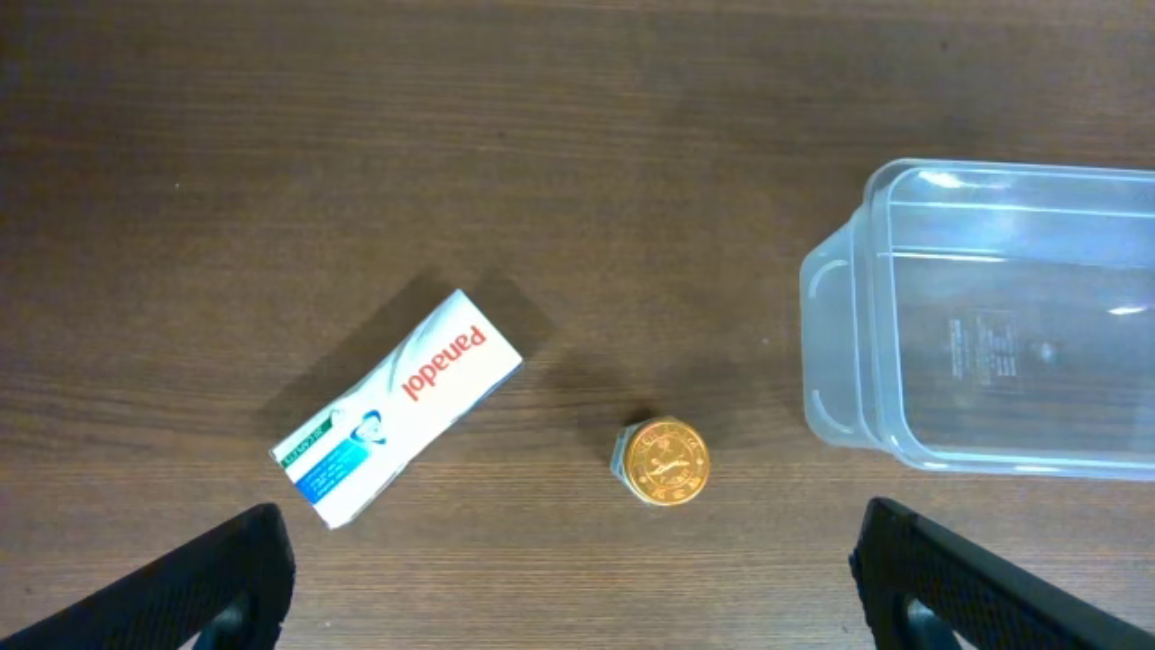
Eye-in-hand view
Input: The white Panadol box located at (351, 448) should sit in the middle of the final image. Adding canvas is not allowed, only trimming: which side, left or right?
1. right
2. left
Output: 1.
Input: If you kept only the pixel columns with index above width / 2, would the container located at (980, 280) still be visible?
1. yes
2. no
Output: 1.
